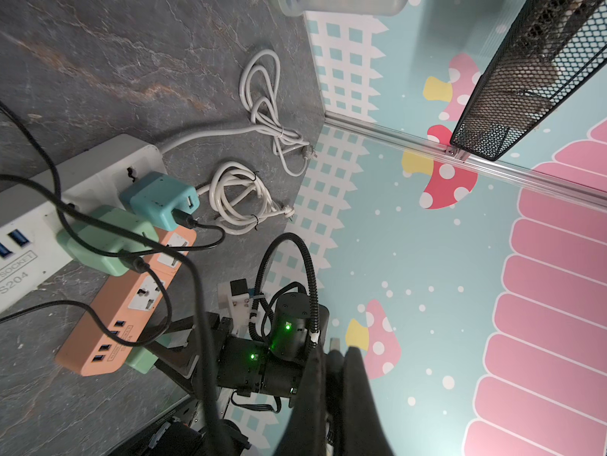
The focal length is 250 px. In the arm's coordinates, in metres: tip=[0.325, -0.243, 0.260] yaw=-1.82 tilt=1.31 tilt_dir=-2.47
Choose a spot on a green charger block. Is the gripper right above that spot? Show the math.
Green charger block: pixel (111, 243)
Going straight down, the gripper lands: left of the image
Error right in the image: about 0.018 m
Error up in the image: about -0.058 m
Image right, in the arm's axes = (cos(yaw), sin(yaw)) = (cos(-1.82), sin(-1.82)) = (-0.247, -0.969)
Image up, in the arm's axes = (-sin(yaw), cos(yaw)) = (0.969, -0.247)
Move = error right * image right + error up * image up = 0.018 * (-0.247, -0.969) + (-0.058) * (0.969, -0.247) = (-0.061, -0.003) m
Goal = tip + move = (0.325, -0.243) + (-0.061, -0.003) = (0.264, -0.246) m
Distance to move = sqrt((-0.061)^2 + (-0.003)^2) = 0.061 m
Lined up (within 0.02 m)? 0.061 >= 0.02, so no
